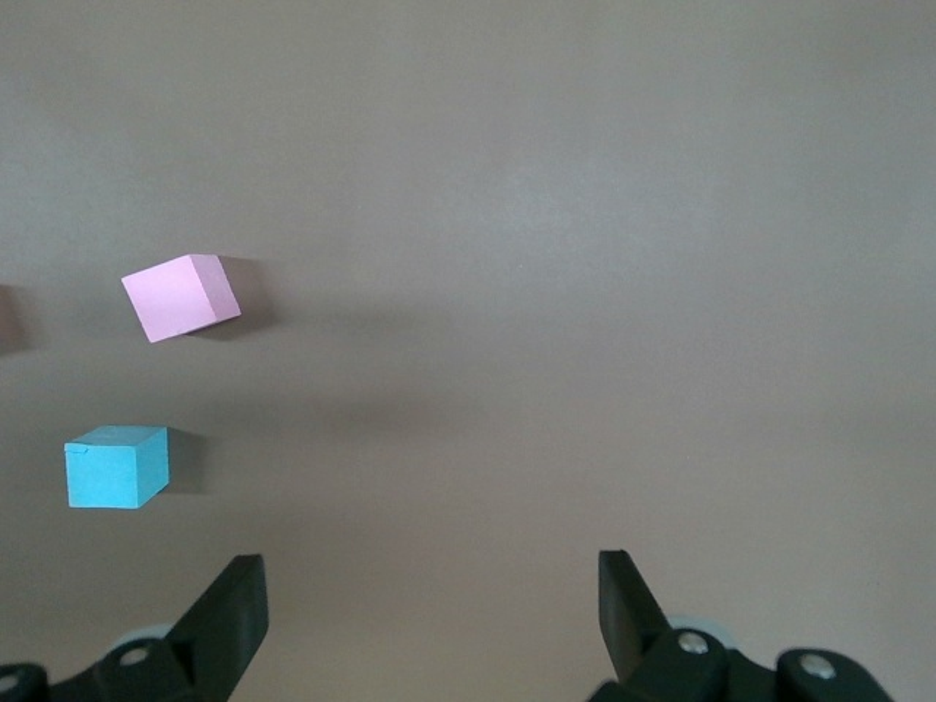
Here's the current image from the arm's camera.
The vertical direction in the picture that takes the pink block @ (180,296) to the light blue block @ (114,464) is down.
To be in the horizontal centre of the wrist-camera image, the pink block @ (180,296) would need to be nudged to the right.
